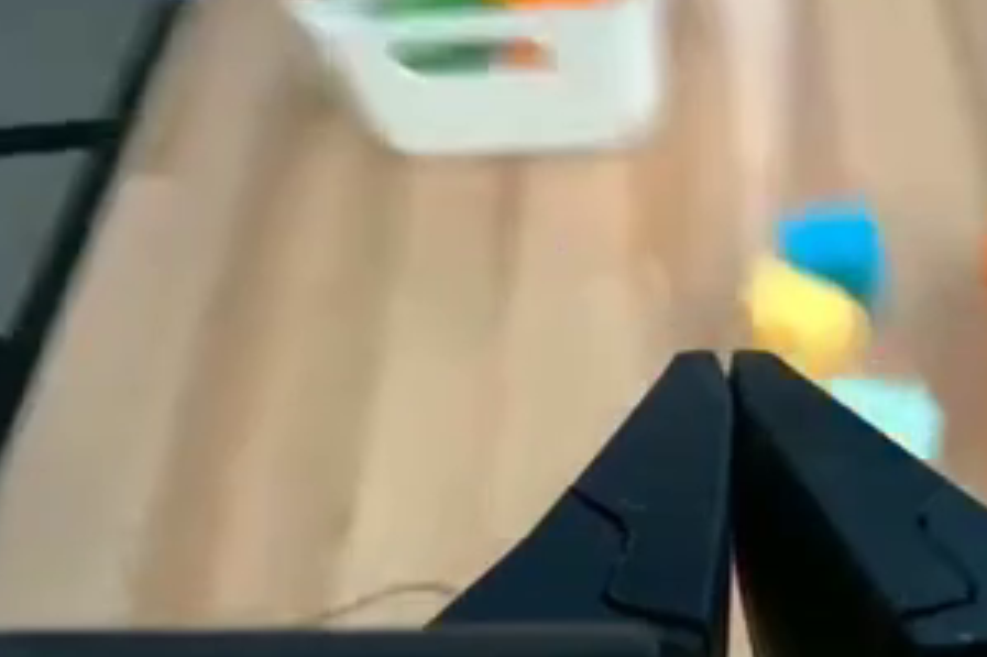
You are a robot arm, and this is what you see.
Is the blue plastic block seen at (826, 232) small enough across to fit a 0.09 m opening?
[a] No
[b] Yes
[b]
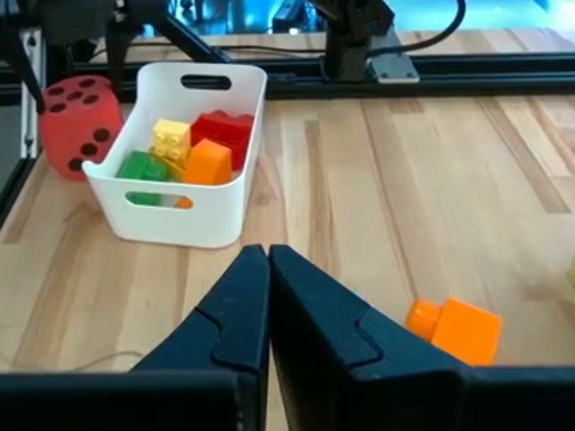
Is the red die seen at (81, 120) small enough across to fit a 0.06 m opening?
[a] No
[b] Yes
[a]
